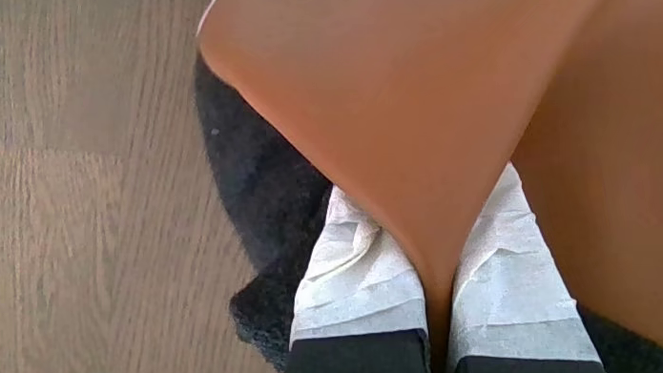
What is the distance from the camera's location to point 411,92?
4.71 inches

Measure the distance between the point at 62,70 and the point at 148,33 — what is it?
0.071 m

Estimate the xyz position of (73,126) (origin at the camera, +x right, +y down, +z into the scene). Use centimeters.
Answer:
(-20.3, -4.8, 49.6)

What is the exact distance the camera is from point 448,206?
10.3cm

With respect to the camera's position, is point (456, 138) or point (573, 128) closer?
point (456, 138)

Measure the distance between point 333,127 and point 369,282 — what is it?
0.039m

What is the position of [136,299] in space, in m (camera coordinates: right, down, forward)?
(-0.162, 0.093, 0.532)

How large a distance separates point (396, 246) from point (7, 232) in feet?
1.576

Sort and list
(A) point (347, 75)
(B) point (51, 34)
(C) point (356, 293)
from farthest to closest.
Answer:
(B) point (51, 34), (A) point (347, 75), (C) point (356, 293)

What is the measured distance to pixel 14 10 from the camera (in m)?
0.468

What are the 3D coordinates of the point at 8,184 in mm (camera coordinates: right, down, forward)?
(-252, -2, 494)

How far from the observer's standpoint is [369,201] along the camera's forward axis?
106 millimetres

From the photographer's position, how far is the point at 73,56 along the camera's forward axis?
485 mm

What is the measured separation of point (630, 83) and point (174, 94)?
1.394 feet

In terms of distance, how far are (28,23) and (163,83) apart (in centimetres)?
10.7

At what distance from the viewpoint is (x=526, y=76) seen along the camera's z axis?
0.375 feet

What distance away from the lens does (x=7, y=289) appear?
0.509 metres

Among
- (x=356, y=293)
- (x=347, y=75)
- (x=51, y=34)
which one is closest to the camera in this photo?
(x=356, y=293)

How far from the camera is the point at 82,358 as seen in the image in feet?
1.741

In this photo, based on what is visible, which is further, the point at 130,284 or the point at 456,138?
the point at 130,284

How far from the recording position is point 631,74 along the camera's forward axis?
0.440 feet

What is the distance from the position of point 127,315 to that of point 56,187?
0.397ft

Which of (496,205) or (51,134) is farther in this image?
(51,134)
